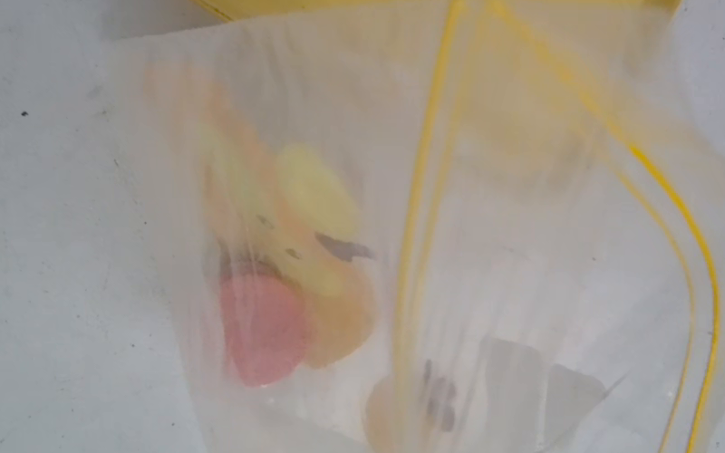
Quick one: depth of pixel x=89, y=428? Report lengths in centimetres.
Approximately 25.5cm.
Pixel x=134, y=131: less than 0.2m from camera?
No.
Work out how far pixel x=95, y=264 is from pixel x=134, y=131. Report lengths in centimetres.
Best guess: 5.1cm.
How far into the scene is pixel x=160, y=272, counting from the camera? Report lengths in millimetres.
Its depth is about 249mm.
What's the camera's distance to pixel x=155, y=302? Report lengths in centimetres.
That's 25.1cm.
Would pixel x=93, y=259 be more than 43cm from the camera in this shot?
No.
